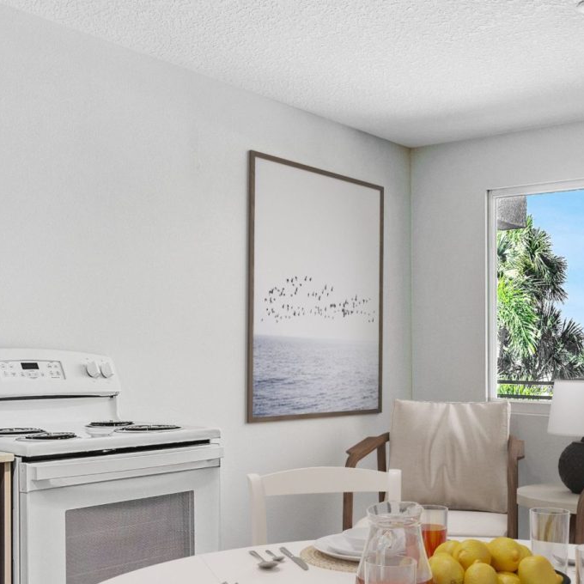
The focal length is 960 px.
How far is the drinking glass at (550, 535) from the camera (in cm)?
147.9
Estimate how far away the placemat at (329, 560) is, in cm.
180.6
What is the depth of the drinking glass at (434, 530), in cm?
160.0
